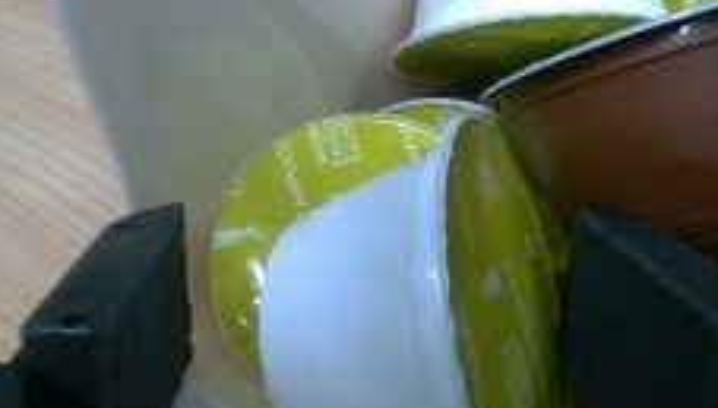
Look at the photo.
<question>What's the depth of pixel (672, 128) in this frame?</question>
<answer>9.1 cm</answer>
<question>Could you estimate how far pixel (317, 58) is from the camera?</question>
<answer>12.3 cm</answer>
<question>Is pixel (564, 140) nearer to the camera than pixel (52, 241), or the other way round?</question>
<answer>pixel (564, 140)</answer>
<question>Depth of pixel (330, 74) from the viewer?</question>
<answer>12.7 cm</answer>
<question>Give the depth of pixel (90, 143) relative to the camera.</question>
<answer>20.3 cm</answer>
